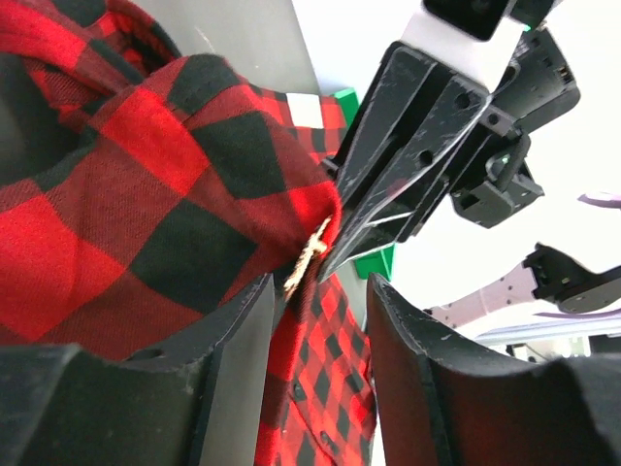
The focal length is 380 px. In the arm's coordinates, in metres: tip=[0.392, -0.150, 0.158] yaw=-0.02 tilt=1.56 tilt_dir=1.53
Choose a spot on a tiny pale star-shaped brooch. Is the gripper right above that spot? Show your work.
Tiny pale star-shaped brooch: pixel (309, 254)
Going straight down, the gripper lands at: (175, 318)
Offset right in the image ≈ 0.006 m
Offset up in the image ≈ 0.020 m
Image right, in the arm's axes = (cos(yaw), sin(yaw)) = (cos(-0.02), sin(-0.02)) = (1.000, -0.020)
Image up, in the arm's axes = (-sin(yaw), cos(yaw)) = (0.020, 1.000)
Move = offset right · image right + offset up · image up = 0.006 · (1.000, -0.020) + 0.020 · (0.020, 1.000) = (0.006, 0.020) m
Goal = tip + move = (0.392, -0.150) + (0.006, 0.020) = (0.398, -0.130) m
Length of the move = √(0.006² + 0.020²) = 0.021 m
Lined up (within 0.02 m)? 0.021 ≥ 0.02, so no
